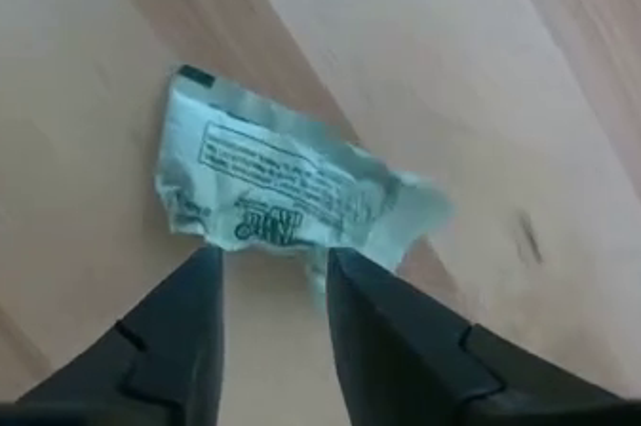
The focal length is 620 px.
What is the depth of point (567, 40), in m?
0.123
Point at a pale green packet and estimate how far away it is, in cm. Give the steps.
Location: (265, 185)
Endpoints: (162, 140), (411, 241)
Size in pixels = √((411 - 162)² + (241 - 140)²) = 269 px
True size ≈ 5.3 cm
Depth = focal length · true size / size in pixels = 620 · 5.3 / 269 = 12.2 cm
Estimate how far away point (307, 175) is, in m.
0.115
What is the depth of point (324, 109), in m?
0.117
